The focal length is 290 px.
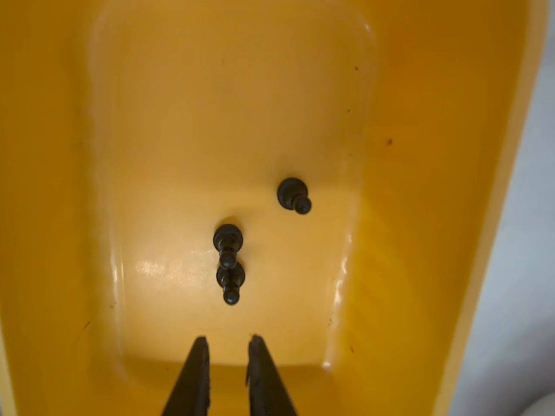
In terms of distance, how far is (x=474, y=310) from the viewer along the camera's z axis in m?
0.112

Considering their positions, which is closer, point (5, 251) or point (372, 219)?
point (5, 251)

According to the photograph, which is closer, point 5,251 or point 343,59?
point 5,251

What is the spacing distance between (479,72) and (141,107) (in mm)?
130

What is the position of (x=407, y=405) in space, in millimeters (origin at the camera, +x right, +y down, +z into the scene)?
(52, 76, 138)

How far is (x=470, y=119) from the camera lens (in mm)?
105

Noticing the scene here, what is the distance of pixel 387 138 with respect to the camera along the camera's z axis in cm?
14.3

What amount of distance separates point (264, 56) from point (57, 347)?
0.153 m

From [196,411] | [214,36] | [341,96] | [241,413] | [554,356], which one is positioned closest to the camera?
[196,411]

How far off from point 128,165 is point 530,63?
15.0cm

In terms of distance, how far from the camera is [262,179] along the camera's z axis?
15.0cm

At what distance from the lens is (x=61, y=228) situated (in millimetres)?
113

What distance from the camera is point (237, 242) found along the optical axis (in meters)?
0.149

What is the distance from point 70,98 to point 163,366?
0.151m

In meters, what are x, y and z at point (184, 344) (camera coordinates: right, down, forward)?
(-0.056, 0.076, 0.172)

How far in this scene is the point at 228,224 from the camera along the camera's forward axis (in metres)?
0.154

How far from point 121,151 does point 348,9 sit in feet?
0.403

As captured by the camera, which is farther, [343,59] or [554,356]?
[554,356]

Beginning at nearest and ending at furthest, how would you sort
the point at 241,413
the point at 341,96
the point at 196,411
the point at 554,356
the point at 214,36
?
the point at 196,411, the point at 214,36, the point at 341,96, the point at 241,413, the point at 554,356

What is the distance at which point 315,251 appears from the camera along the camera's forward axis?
168mm

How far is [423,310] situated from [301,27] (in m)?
0.123

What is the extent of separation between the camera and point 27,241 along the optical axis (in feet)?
0.307

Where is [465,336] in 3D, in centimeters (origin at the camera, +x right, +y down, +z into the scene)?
(6.2, 4.0, 11.5)
